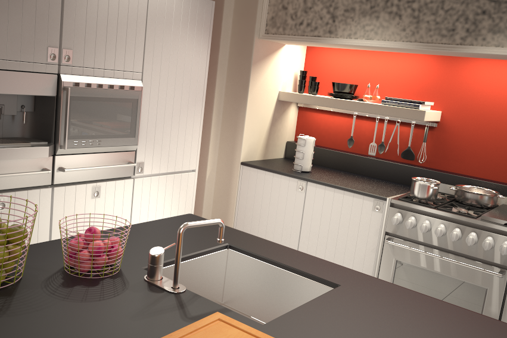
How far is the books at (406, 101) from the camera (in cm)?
429.3
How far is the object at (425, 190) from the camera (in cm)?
381.5
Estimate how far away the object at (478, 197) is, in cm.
390.5
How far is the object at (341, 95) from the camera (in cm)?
469.2
